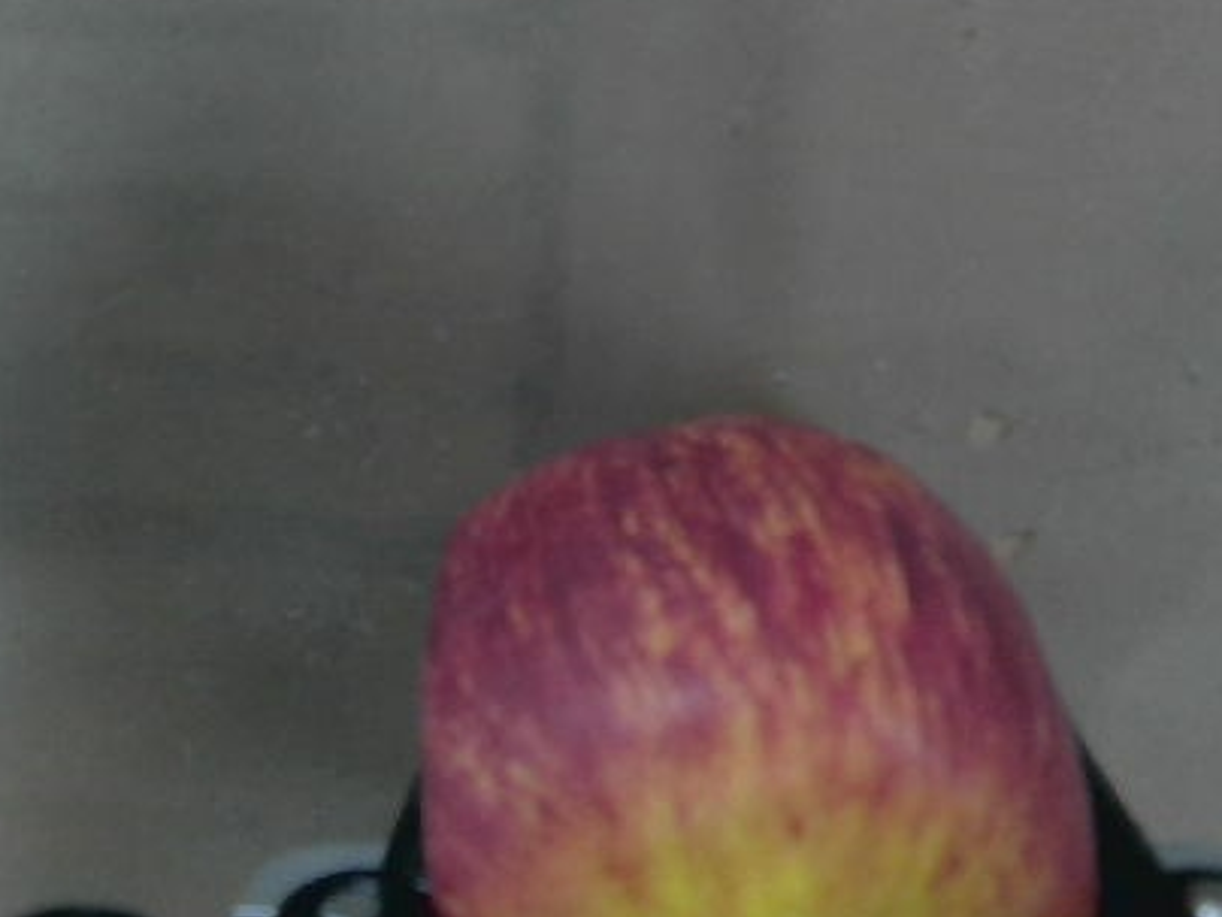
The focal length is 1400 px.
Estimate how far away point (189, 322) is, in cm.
15.8
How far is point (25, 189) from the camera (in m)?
0.156
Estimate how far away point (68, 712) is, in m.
0.168
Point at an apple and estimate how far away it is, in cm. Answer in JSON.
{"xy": [754, 773], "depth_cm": 9.7}
